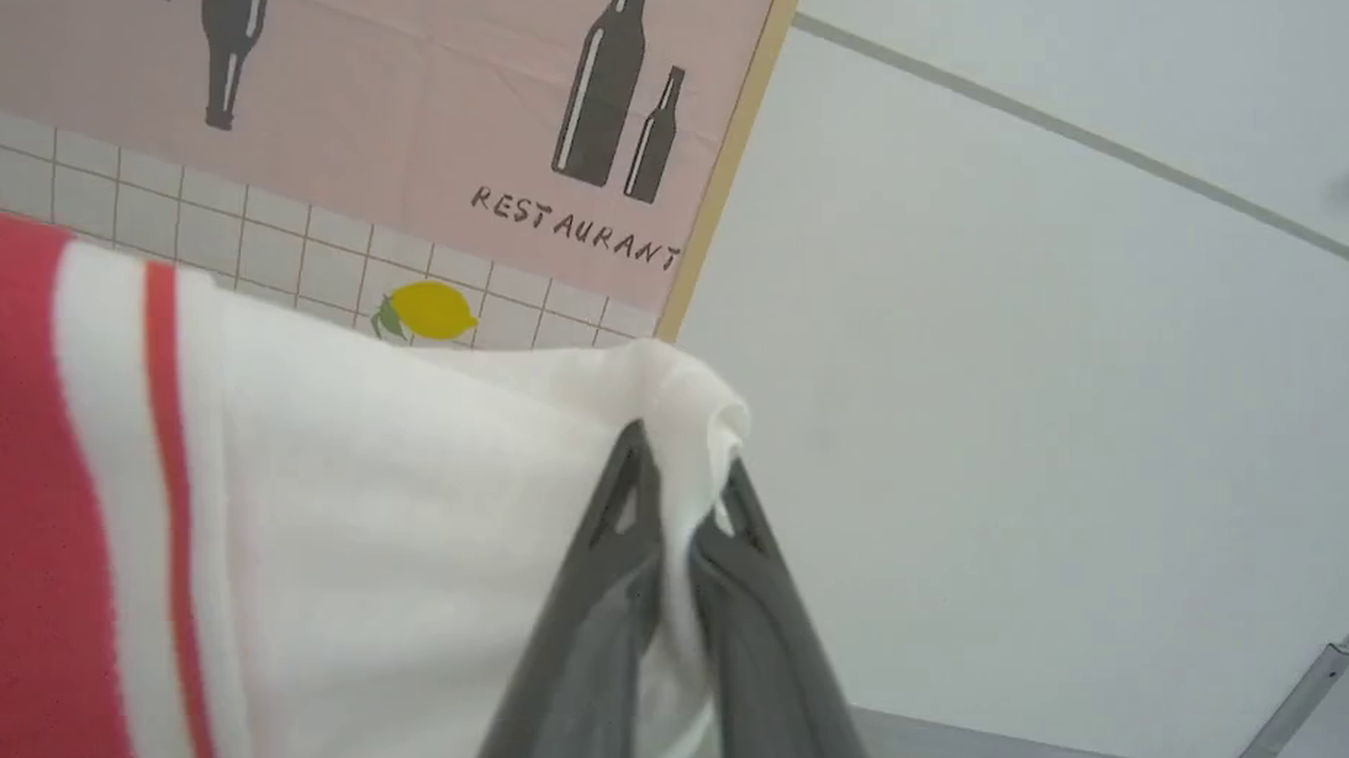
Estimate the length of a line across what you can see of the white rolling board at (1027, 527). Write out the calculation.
Real span ≈ 78.5 cm
Endpoints: (946, 723), (1171, 185)
Span in the image = √((1171 − 946)² + (723 − 185)²) = 583 px
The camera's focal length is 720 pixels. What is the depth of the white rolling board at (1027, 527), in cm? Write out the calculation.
Depth = focal length × real span / span in the image = 720 × 78.5 / 583 = 96.9 cm
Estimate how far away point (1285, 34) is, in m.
0.714
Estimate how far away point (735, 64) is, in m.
0.550
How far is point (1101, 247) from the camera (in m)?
0.799
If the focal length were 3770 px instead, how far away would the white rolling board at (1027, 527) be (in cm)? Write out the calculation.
Depth = focal length × real span / span in the image = 3770 × 78.5 / 583 = 507.6 cm
